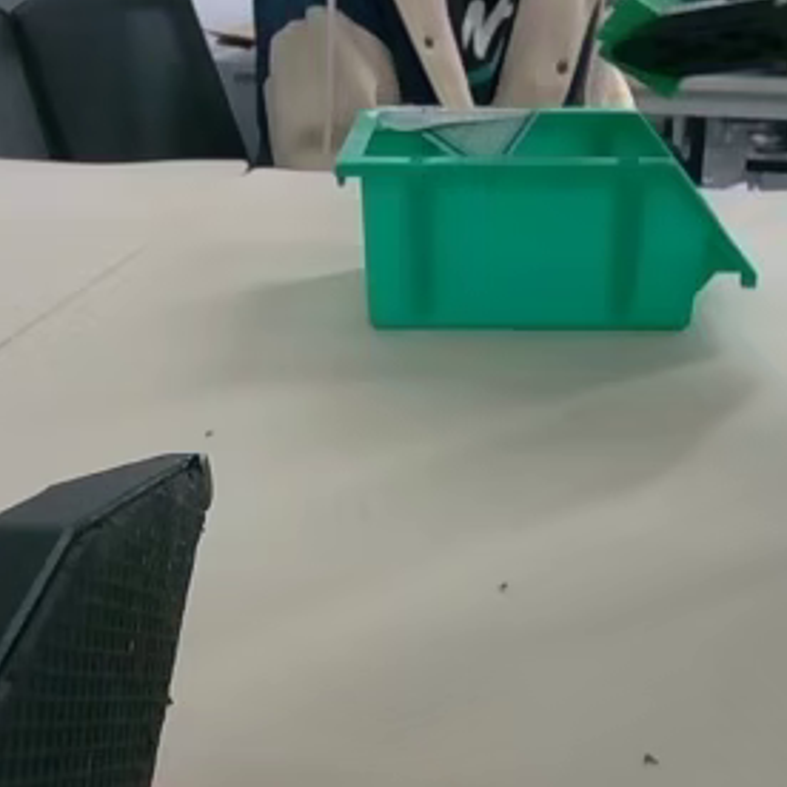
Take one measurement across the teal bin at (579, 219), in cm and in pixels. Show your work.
Actual size ≈ 14.6 cm
Opposite edges: (363, 219), (714, 219)
Apparent size = 714 − 363 = 351 px
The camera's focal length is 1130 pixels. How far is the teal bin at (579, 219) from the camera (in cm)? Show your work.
Depth = focal length × actual size ÷ apparent size = 1130 × 14.6 ÷ 351 = 47.0 cm
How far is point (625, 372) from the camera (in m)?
0.46
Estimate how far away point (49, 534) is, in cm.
7.5
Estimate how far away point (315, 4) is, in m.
0.96
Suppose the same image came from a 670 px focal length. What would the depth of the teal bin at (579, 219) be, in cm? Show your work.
Depth = focal length × actual size ÷ apparent size = 670 × 14.6 ÷ 351 = 27.9 cm
